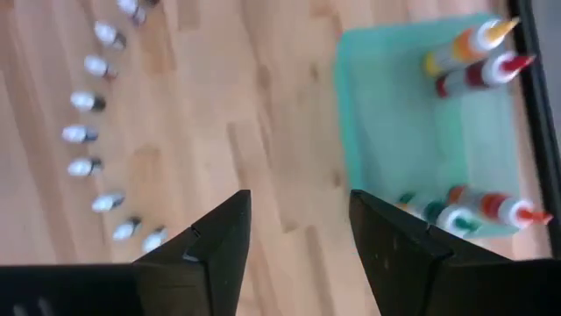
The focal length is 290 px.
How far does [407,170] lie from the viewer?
380 mm

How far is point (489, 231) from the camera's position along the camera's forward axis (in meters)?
0.387

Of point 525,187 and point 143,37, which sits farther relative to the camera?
point 525,187

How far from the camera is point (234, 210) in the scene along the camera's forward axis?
0.281 feet

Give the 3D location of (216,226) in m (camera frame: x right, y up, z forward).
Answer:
(-0.017, -0.018, 0.075)

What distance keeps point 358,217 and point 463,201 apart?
12.60 inches

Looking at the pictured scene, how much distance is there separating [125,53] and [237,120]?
16.4 centimetres

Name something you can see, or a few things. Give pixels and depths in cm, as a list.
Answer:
- green tray [412,124]: 37.9 cm

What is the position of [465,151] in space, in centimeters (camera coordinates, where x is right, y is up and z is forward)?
(25.0, 0.9, 38.3)

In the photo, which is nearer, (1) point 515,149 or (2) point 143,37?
(2) point 143,37

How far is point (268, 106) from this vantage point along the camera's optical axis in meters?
0.369

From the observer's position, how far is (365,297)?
381 mm

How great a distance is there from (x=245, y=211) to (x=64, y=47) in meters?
0.401

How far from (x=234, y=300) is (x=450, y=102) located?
15.81 inches

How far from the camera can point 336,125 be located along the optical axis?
374mm

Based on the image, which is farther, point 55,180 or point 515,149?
point 515,149

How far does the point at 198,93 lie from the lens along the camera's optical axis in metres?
0.364

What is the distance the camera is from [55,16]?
0.351 meters
